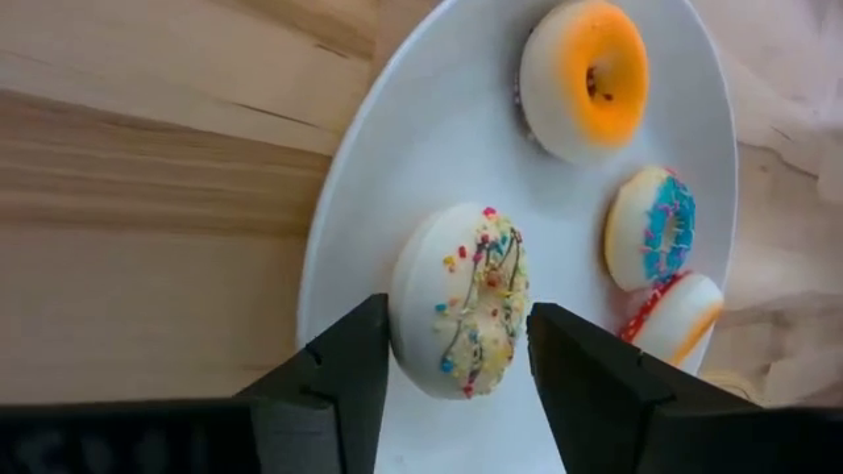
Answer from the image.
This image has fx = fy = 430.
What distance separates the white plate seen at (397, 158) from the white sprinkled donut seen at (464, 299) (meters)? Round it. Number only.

0.04

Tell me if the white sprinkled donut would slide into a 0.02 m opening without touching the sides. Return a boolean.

False

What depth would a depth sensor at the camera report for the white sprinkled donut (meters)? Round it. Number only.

0.09

